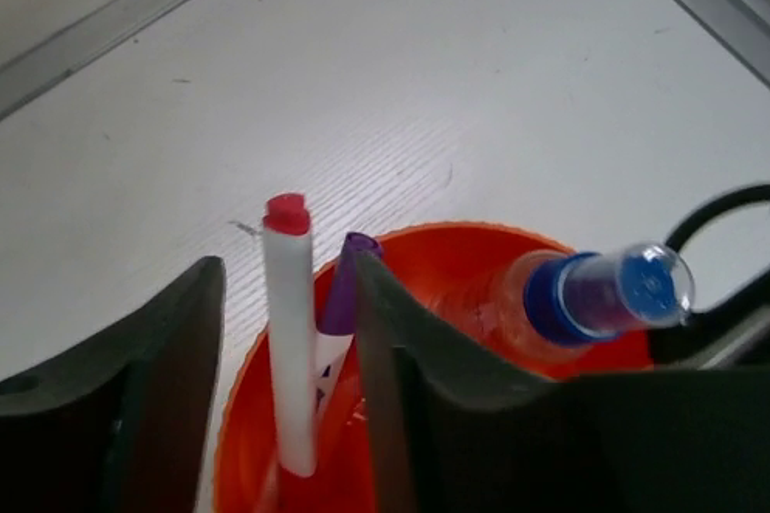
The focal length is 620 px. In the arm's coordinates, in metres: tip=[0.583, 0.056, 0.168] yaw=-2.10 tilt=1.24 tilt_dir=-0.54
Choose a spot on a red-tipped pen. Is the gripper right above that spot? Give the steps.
Red-tipped pen: at (288, 357)
Where the gripper would land: (295, 336)
Error right in the picture ≈ 0.000 m
Error up in the picture ≈ -0.020 m
Picture right, in the arm's axes = (cos(yaw), sin(yaw)) = (cos(-2.10), sin(-2.10)) = (-0.505, -0.863)
Picture up, in the arm's axes = (-sin(yaw), cos(yaw)) = (0.863, -0.505)
Move = error right × picture right + error up × picture up = 0.000 × (-0.505, -0.863) + (-0.020) × (0.863, -0.505) = (-0.017, 0.010) m
Goal = tip + move = (0.583, 0.056) + (-0.017, 0.010) = (0.566, 0.066) m
Length of the move = √((-0.017)² + 0.010²) = 0.01972 m
Lined up (within 0.02 m)? 0.01972 < 0.02, so yes
